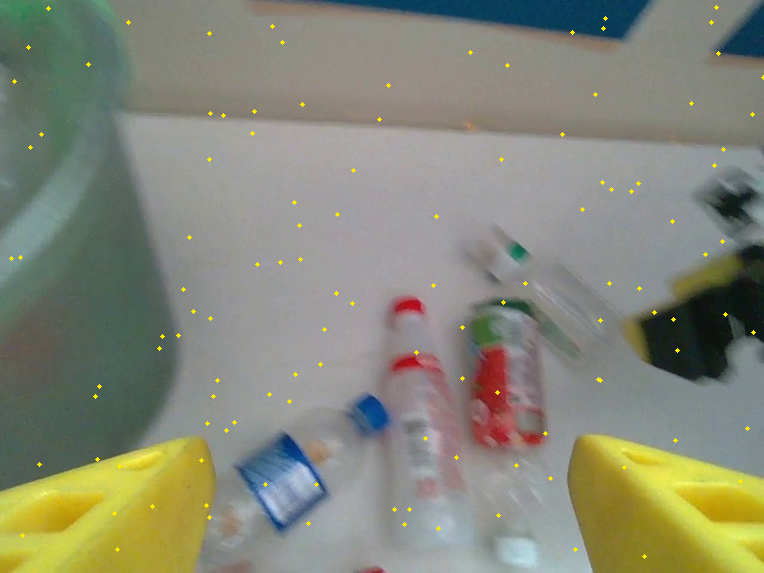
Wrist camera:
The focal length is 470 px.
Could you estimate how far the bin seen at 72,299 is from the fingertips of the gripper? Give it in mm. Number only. 141
